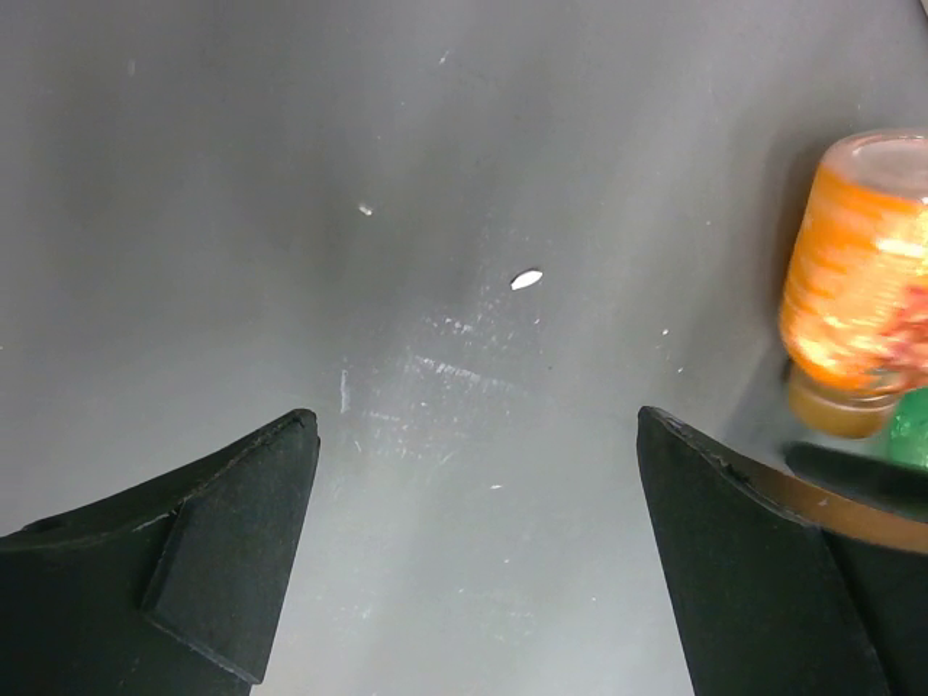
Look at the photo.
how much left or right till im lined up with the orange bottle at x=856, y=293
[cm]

Looks like 13.8cm right.

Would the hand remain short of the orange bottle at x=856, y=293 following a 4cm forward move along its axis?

yes

